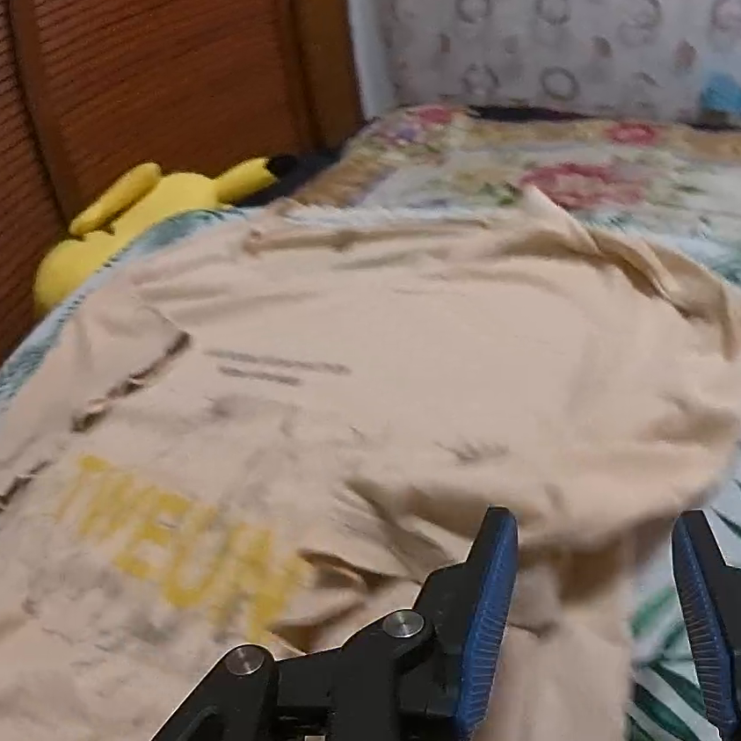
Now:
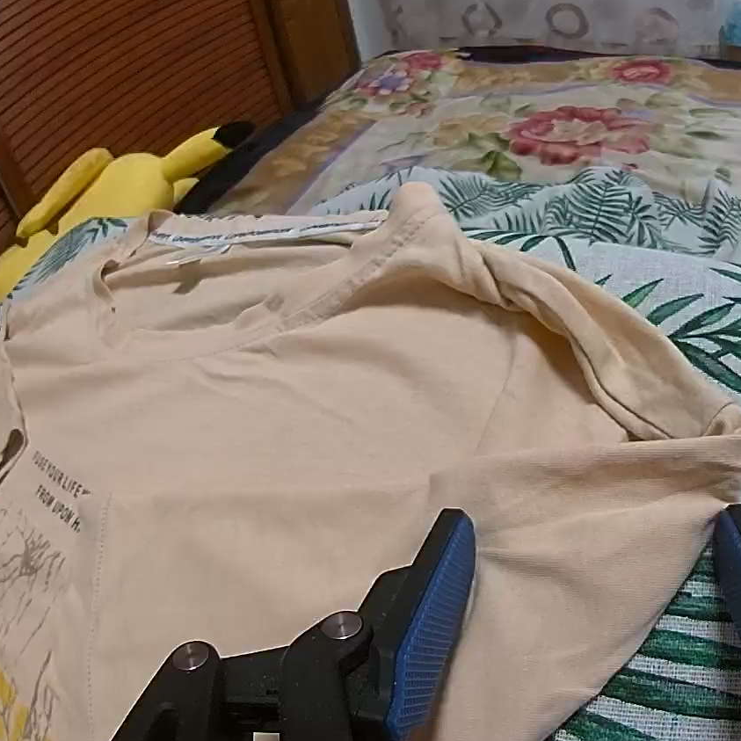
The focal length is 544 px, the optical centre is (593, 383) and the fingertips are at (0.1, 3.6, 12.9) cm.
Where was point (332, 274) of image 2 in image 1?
[481, 240]
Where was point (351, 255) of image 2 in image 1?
[490, 230]
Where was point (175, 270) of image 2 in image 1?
[326, 237]
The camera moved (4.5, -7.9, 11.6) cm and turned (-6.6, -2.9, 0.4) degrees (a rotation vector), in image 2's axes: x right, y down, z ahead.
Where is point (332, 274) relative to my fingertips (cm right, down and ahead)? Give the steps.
In image 1: (481, 240)
Lens distortion: too large to triangulate
Estimated depth ≈ 18.2 cm
Right of the camera ≈ -9.7 cm
Down from the camera ≈ -4.0 cm
From the fingertips = (right, down, depth) - fingertips = (-9.7, -4.0, 18.2) - (0.1, 3.6, 12.9) = (-9.8, -7.6, 5.3) cm
Between the fingers? no
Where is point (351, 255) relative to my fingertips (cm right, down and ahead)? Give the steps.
In image 1: (490, 230)
Lens distortion: too large to triangulate
Estimated depth ≈ 18.5 cm
Right of the camera ≈ -9.1 cm
Down from the camera ≈ -4.8 cm
From the fingertips = (right, down, depth) - fingertips = (-9.1, -4.8, 18.5) - (0.1, 3.6, 12.9) = (-9.2, -8.4, 5.6) cm
Between the fingers? no
